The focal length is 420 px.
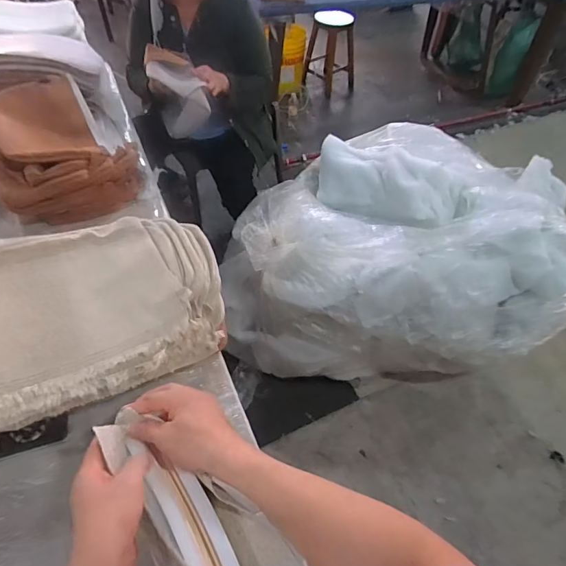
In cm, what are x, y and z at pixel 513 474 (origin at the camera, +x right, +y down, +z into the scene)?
(76.8, 63.8, 135.1)

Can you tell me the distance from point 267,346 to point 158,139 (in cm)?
102.9

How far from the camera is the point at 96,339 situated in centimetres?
65.6

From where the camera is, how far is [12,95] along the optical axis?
1.147 meters

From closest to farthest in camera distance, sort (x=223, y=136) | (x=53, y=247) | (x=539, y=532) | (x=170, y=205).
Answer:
(x=53, y=247)
(x=539, y=532)
(x=223, y=136)
(x=170, y=205)

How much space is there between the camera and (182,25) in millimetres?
1446

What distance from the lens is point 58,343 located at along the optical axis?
651mm

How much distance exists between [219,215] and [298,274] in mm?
722

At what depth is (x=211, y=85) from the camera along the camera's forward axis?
1306 mm

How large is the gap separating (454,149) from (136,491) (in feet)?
5.229

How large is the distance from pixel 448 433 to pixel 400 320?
1.786ft

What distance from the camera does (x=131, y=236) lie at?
758mm

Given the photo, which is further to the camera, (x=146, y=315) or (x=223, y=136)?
(x=223, y=136)

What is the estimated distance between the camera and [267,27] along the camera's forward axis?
219.6cm

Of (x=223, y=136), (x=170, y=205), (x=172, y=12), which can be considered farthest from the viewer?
(x=170, y=205)

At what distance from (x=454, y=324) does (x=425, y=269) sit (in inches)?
7.43

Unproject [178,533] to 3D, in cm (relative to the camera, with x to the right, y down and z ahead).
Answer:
(-11.3, 27.2, 45.3)

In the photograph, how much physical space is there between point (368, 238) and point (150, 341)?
78.5cm

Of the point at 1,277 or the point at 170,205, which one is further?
the point at 170,205

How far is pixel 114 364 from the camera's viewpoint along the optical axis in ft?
2.060

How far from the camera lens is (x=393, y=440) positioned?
4.864 ft

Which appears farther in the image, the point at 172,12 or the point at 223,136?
the point at 223,136

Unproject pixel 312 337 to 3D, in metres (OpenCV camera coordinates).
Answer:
(0.097, 0.177, 1.353)
